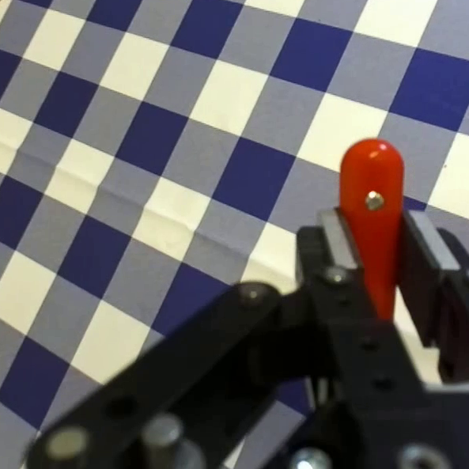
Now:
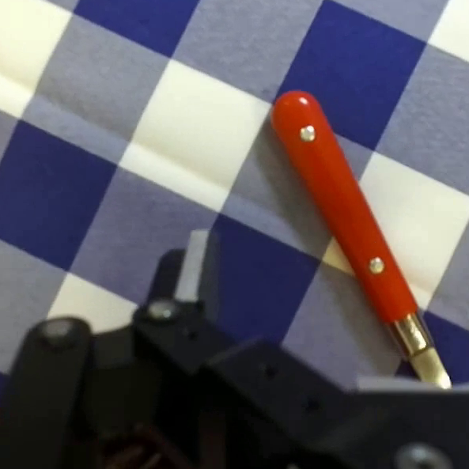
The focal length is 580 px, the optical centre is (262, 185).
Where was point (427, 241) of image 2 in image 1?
out of view
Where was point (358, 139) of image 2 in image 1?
out of view
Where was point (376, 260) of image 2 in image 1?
out of view
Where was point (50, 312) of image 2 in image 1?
out of view
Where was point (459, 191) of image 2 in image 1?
out of view
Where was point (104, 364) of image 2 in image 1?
on the gripper
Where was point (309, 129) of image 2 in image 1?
out of view
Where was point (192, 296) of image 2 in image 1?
on the gripper
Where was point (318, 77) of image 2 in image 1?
out of view
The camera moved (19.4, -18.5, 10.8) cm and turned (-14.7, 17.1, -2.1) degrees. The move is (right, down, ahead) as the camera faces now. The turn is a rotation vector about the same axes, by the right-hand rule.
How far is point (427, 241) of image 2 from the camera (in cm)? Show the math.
In image 1: out of view, so can't triangulate
Depth by eye: about 20.5 cm
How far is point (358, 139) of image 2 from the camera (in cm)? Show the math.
In image 1: out of view, so can't triangulate
Depth by eye: about 20.7 cm
